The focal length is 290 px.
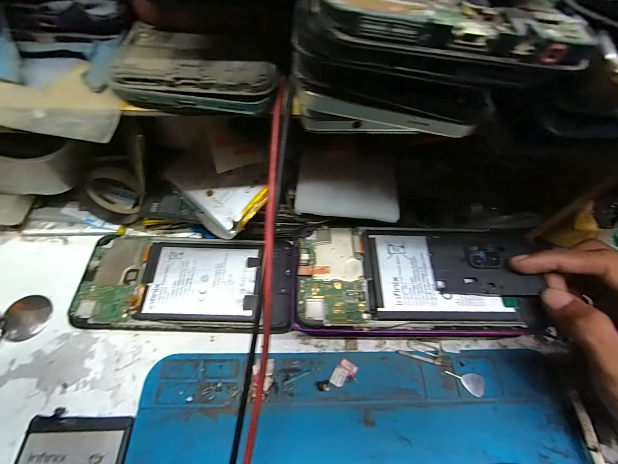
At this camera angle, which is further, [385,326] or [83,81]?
[385,326]

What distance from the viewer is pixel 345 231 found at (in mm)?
207

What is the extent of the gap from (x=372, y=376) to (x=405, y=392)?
0.97 inches

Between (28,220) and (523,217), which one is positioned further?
(28,220)

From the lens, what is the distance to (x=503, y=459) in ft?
0.61

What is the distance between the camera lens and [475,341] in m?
0.23

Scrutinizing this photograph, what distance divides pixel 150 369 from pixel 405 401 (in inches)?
7.04

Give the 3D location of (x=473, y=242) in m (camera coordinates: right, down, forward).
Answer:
(0.114, 0.007, 0.201)

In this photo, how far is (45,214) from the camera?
0.25 meters

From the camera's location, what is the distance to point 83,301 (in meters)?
0.21

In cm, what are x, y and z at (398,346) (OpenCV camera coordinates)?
(6.8, 8.6, 21.9)

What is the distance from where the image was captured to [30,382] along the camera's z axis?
0.653ft

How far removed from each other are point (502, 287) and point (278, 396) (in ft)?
0.53

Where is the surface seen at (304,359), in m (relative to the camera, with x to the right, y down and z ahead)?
(-0.003, 0.093, 0.211)

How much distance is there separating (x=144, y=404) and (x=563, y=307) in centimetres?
26.3

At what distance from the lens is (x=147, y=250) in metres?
0.23

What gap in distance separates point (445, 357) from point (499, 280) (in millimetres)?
72

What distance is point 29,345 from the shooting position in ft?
0.69

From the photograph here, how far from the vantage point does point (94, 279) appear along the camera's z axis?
22.3 cm

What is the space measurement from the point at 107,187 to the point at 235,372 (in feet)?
0.64

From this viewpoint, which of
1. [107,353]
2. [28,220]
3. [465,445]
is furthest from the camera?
[28,220]

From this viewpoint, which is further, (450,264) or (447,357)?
(447,357)

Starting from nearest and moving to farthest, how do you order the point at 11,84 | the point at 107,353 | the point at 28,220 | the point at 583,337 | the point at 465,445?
the point at 11,84 → the point at 583,337 → the point at 465,445 → the point at 107,353 → the point at 28,220
